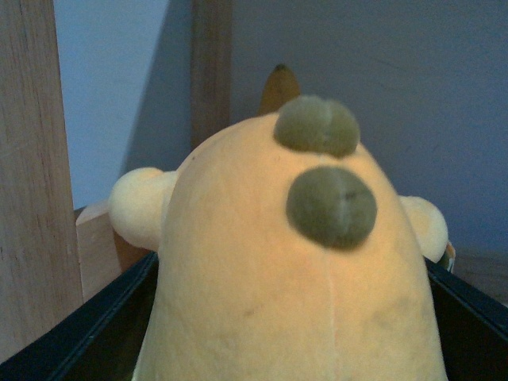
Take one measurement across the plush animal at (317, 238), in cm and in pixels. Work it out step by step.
Physical span ≈ 16.8 cm
Opposite edges: (125, 238), (447, 238)
Apparent span = 447 − 125 = 322 px
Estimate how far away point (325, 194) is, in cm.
6.6
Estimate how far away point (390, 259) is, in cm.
7.2
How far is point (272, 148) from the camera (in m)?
0.078
